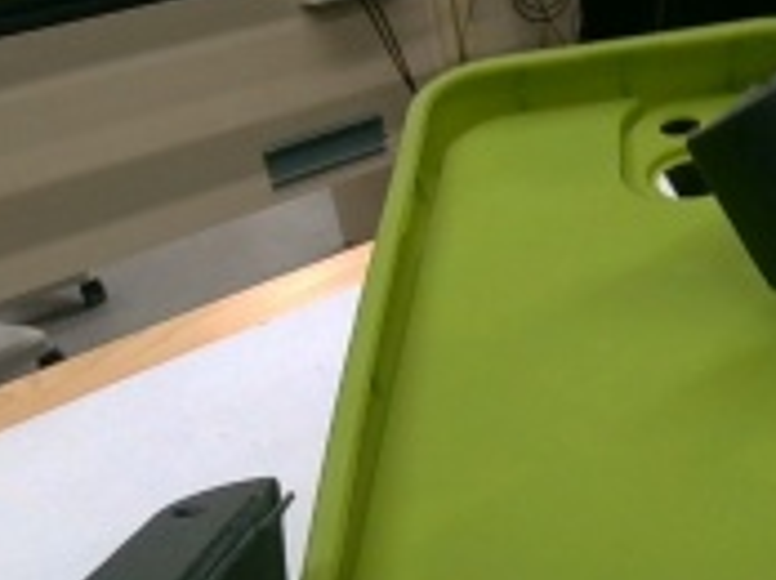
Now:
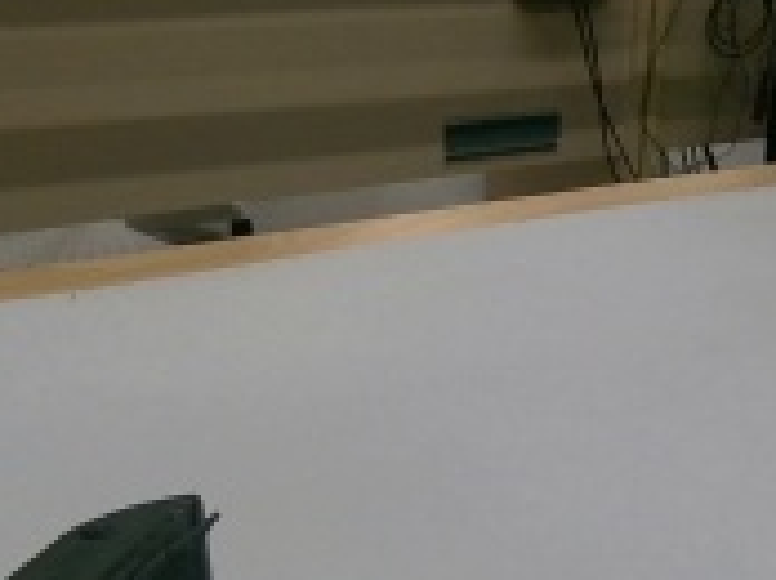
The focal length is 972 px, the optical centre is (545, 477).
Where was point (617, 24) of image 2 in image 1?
[417, 13]
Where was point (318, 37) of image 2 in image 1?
[107, 92]
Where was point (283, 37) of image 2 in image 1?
[68, 100]
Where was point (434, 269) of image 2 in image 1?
[166, 407]
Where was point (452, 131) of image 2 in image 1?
[273, 157]
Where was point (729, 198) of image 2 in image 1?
hidden
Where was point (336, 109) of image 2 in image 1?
[145, 161]
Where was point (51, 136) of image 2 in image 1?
out of view
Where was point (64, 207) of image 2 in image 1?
out of view
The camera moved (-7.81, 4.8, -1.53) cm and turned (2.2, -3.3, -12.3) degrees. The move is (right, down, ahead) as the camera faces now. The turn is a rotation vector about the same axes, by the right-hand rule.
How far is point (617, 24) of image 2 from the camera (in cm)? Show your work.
Same point in image 1: (417, 13)
Lens distortion: small
With the camera's turn undone = (417, 13) rotated by (-2.2, 3.3, 12.3) degrees = (570, 49)
Disparity in x = 570 - 617 = -47 px
Pixels from centre = 570 - 545 = 25 px
Depth = (focal length * move right - pixels from centre * move ahead) / disparity = (972 * (-7.81) - 25 * (-1.53)) / (-47) = (-7591.32 - (-38.25)) / (-47) = -7553.07 / (-47) = 160.7 cm
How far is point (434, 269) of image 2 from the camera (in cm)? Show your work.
Same point in image 1: (166, 407)
Lens distortion: small
With the camera's turn undone = (166, 407) rotated by (-2.2, 3.3, 12.3) degrees = (249, 374)
Disparity in x = 249 - 434 = -185 px
Pixels from centre = 249 - 545 = -296 px
Depth = (focal length * move right - pixels from centre * move ahead) / disparity = (972 * (-7.81) - (-296) * (-1.53)) / (-185) = (-7591.32 - 452.88) / (-185) = -8044.2 / (-185) = 43.5 cm
